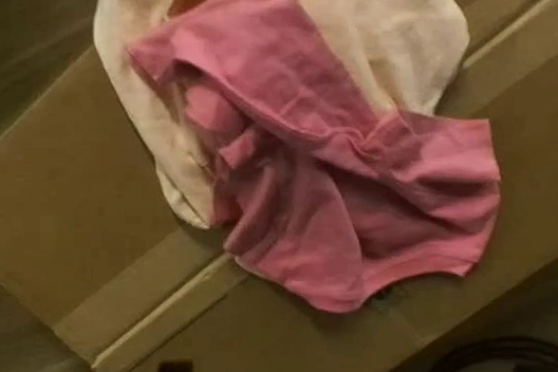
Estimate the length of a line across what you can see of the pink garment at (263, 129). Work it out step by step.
Physical span: about 30.6 cm
Opposite edges: (130, 45), (474, 263)
Span in pixels = sqrt((474 - 130)^2 + (263 - 45)^2) = 407 px
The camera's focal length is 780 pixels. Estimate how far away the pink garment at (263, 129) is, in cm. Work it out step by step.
Distance = focal length * physical span / span in pixels = 780 * 30.6 / 407 = 58.6 cm
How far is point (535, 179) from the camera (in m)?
0.584
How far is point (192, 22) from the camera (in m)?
0.463
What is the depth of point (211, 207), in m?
0.556
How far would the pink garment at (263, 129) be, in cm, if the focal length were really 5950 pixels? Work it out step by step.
Distance = focal length * physical span / span in pixels = 5950 * 30.6 / 407 = 447.3 cm
